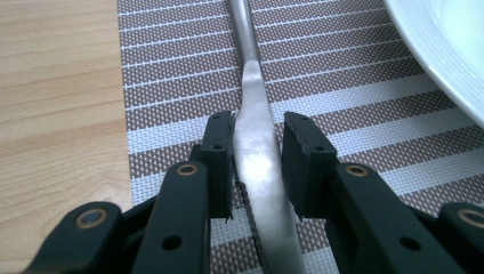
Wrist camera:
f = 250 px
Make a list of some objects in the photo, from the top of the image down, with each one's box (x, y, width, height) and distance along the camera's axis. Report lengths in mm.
- white plate: [386, 0, 98, 128]; 105 mm
- striped woven placemat: [119, 0, 365, 273]; 135 mm
- silver butter knife: [228, 0, 76, 274]; 106 mm

